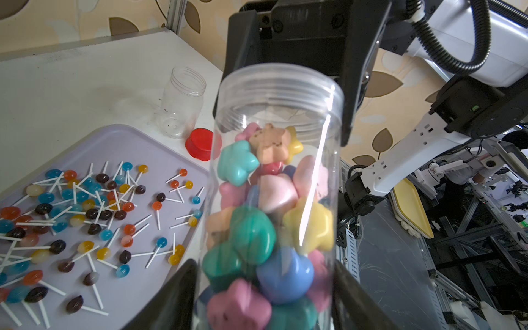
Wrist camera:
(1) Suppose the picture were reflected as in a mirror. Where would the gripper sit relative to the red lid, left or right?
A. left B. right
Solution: A
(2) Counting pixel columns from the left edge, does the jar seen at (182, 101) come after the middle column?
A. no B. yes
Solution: A
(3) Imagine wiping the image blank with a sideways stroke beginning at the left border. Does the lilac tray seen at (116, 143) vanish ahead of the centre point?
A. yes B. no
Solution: A
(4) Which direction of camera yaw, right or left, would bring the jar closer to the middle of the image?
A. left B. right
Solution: A
